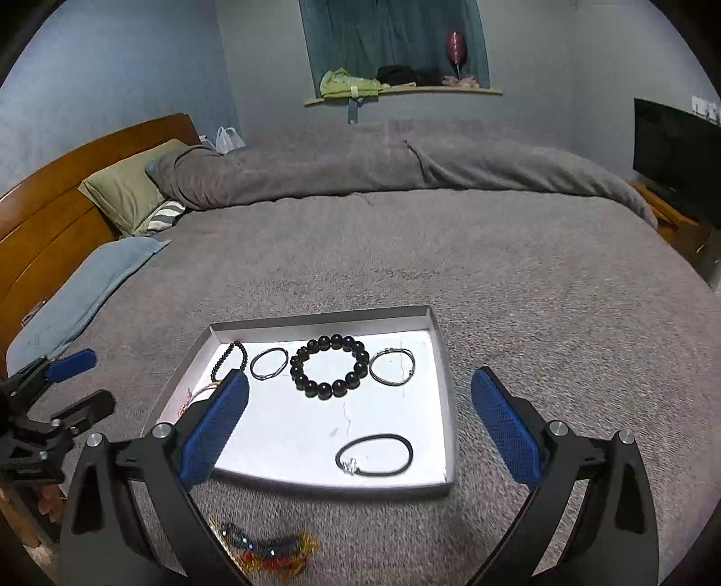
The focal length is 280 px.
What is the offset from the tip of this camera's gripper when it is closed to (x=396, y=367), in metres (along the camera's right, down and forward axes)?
(0.039, 0.037, 0.146)

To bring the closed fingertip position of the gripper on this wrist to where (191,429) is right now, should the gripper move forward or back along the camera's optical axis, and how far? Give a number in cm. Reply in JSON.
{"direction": "back", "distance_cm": 6.2}

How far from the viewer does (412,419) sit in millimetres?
224

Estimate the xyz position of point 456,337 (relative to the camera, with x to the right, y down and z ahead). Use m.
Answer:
(0.109, 0.046, 0.289)

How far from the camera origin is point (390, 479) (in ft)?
0.593

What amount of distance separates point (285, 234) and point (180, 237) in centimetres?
44.5

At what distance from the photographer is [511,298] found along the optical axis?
1.061 feet

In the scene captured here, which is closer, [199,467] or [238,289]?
[199,467]

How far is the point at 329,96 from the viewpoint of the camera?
5.937 ft

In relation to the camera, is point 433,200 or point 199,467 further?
point 433,200

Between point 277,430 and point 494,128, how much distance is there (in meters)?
1.404

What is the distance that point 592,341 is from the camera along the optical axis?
233 millimetres

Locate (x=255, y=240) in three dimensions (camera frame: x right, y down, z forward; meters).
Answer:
(-0.245, -0.133, 0.626)

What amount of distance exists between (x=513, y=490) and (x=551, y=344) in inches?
6.66

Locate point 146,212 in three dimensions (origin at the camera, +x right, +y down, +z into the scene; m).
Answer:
(-0.894, -0.354, 0.886)

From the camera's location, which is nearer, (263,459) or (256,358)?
(263,459)

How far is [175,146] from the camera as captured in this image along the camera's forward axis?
1126 mm

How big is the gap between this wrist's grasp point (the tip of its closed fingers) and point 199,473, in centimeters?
8.6

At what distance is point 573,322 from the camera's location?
26.3cm

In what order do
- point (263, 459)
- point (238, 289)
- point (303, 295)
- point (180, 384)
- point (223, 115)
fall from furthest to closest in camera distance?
1. point (223, 115)
2. point (238, 289)
3. point (303, 295)
4. point (180, 384)
5. point (263, 459)

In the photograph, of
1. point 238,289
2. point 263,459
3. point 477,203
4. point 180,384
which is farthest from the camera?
point 477,203

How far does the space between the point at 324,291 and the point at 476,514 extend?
1.135 feet

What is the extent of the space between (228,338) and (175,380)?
4.00 inches

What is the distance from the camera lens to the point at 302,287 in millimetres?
433

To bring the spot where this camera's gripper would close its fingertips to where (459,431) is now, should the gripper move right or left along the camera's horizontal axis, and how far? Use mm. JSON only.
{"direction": "right", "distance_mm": 85}

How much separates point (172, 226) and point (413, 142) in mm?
920

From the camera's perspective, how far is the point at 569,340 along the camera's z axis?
0.800 feet
